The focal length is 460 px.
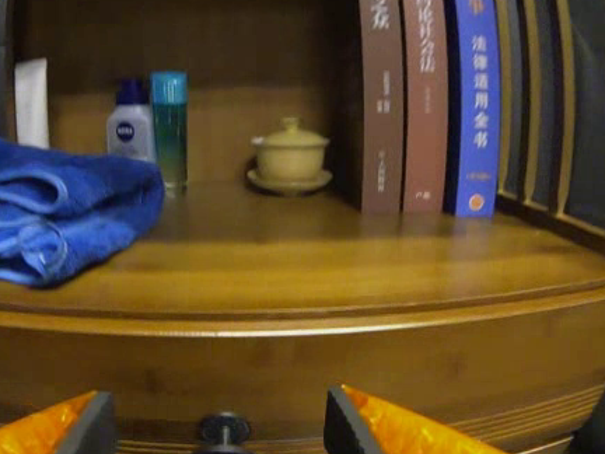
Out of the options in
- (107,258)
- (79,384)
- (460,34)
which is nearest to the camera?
(79,384)

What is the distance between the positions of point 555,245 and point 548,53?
0.630 ft

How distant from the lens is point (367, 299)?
9.02 inches

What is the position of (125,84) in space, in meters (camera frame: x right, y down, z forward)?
(-0.189, -0.179, 0.450)

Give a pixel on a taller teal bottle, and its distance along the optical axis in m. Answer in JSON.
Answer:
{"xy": [170, 129], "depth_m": 0.437}

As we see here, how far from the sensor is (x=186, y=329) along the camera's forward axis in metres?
0.200

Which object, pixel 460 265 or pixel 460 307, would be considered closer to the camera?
pixel 460 307

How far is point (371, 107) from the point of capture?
0.379 meters

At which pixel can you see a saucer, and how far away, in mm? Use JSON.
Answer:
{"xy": [290, 187], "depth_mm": 457}

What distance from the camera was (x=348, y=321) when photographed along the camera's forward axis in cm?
21.4

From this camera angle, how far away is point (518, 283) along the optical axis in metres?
0.243

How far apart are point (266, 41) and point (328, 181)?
0.676ft

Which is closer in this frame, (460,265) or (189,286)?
(189,286)

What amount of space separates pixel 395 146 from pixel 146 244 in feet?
0.751

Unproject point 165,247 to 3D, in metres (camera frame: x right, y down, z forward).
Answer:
(-0.091, 0.016, 0.299)

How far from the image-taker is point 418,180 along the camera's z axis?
40.2cm

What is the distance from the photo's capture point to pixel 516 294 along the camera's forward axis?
0.232 m

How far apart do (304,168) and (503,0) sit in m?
0.280

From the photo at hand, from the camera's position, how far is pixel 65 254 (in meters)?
0.215

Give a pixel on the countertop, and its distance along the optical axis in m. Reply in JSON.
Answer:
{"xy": [296, 262], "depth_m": 0.277}
